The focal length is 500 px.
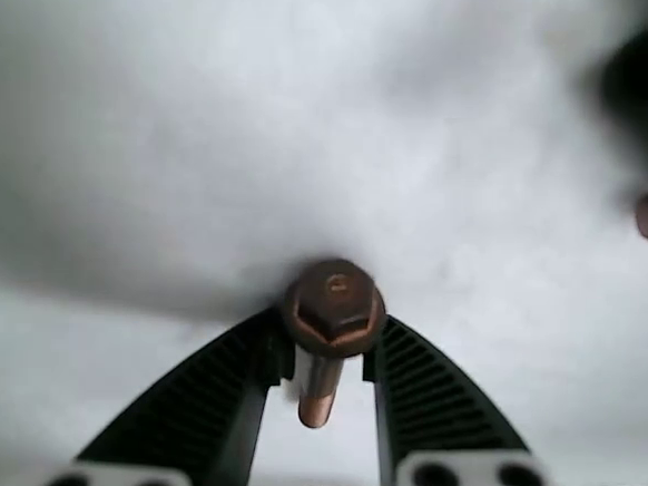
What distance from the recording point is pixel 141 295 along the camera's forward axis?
0.122 m

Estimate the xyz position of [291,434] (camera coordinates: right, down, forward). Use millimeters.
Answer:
(-13, 74, 196)

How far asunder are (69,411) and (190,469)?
0.345ft

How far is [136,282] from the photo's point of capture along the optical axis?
0.118 metres

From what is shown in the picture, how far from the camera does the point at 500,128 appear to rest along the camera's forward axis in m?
0.094

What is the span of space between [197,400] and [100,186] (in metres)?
0.045

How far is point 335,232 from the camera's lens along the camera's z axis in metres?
0.111

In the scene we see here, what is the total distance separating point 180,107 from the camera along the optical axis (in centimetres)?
8.6

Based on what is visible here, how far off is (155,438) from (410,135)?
70mm

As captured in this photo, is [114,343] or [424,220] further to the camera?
[114,343]

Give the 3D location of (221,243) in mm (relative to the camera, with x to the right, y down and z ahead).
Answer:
(-23, 0, 111)

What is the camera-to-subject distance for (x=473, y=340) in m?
0.148

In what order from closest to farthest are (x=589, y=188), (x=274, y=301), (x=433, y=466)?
(x=433, y=466)
(x=589, y=188)
(x=274, y=301)

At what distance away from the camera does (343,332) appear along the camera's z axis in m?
0.109

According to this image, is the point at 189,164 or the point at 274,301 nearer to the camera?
the point at 189,164

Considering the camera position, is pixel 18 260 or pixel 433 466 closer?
pixel 433 466

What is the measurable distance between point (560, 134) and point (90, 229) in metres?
0.095

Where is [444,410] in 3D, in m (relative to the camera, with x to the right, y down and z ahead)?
(0.022, 0.031, 0.094)

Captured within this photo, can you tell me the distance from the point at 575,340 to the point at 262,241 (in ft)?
0.330

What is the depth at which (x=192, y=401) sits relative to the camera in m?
0.095

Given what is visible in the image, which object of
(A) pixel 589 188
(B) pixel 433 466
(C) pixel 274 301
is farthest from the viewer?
(C) pixel 274 301

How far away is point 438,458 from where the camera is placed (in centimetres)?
8.0

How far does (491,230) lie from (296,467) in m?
0.157
